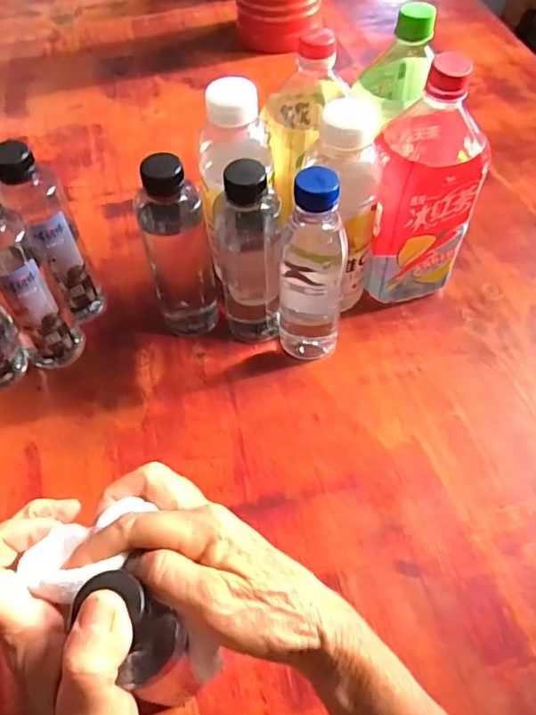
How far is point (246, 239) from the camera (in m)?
0.43
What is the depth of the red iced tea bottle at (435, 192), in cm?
47.2
